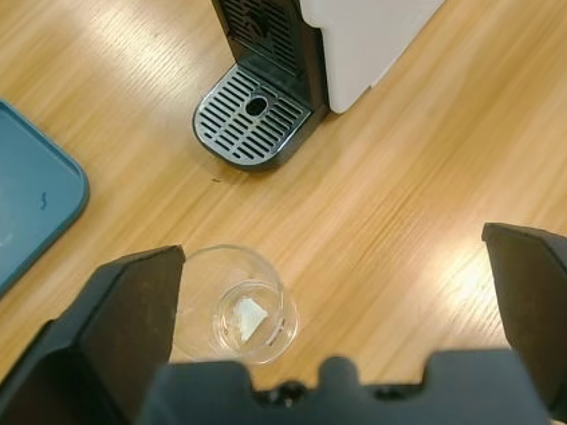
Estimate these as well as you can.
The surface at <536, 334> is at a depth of 0.08 metres.
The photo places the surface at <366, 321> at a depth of 0.29 metres.
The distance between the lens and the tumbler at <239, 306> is 0.31 metres.
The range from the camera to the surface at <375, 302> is 0.30 metres.
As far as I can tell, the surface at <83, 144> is 0.40 metres from the camera.
